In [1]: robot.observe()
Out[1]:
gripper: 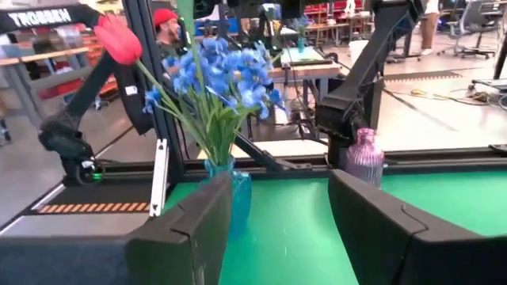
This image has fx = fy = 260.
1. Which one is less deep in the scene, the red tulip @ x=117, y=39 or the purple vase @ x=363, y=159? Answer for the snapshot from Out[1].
the red tulip
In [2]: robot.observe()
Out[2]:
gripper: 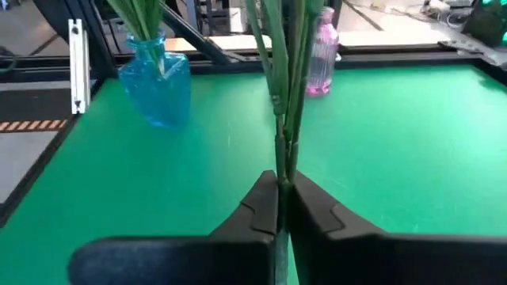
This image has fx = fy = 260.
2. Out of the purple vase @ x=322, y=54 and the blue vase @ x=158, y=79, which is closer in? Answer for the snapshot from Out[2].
the blue vase
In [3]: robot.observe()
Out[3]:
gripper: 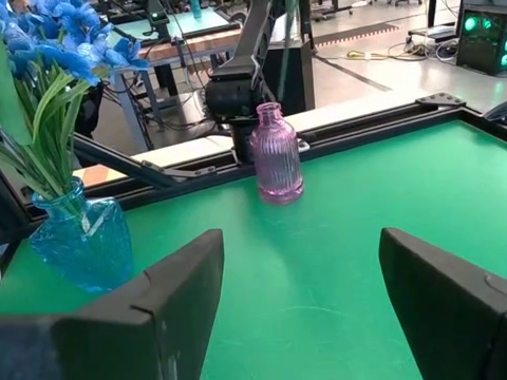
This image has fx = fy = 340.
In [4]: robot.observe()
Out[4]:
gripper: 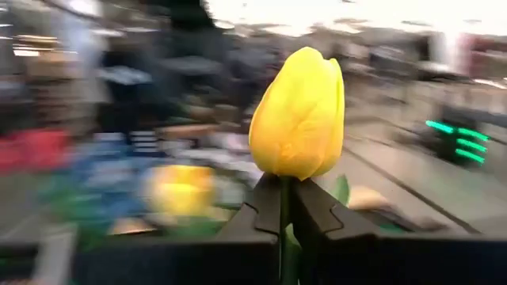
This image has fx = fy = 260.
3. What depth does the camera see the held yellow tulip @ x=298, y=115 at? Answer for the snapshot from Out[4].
0.097 m
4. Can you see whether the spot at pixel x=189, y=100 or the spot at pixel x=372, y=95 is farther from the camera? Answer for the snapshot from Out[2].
the spot at pixel x=372, y=95
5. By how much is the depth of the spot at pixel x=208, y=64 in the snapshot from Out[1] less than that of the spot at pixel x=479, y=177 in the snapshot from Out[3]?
0.138 m
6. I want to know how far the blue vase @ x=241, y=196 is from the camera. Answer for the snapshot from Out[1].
0.383 m
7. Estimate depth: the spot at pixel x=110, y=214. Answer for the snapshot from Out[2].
0.268 m
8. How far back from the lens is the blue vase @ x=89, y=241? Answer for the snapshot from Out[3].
0.338 m
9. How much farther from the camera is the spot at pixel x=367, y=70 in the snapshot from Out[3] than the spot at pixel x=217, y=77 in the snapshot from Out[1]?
3.100 m
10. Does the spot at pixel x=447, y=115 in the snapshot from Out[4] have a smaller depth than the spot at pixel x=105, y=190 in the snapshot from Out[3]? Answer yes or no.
no
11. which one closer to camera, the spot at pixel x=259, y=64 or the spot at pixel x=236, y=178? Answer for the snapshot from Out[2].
the spot at pixel x=236, y=178
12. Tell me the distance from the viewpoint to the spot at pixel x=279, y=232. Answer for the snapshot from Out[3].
0.415 m
